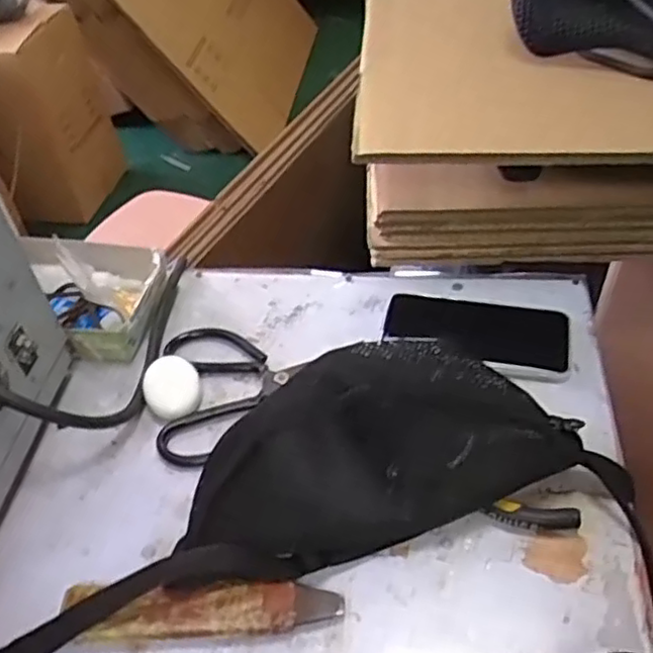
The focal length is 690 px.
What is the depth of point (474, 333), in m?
0.606
